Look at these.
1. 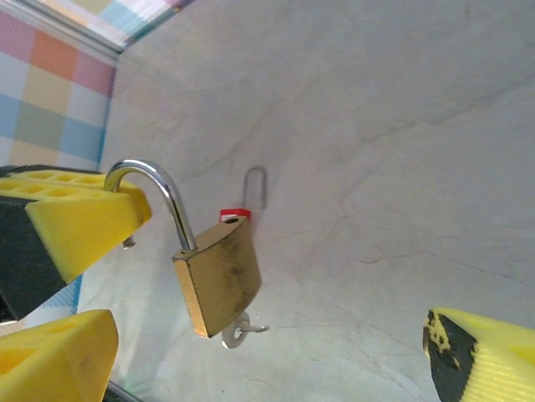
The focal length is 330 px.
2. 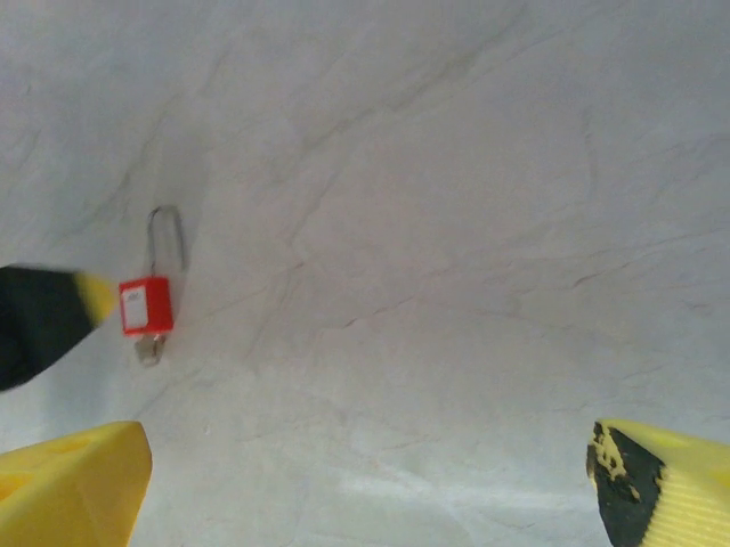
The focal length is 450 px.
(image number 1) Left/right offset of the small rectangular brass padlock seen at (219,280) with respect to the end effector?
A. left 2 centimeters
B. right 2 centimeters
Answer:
A
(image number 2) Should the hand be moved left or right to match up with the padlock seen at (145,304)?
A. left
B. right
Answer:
A
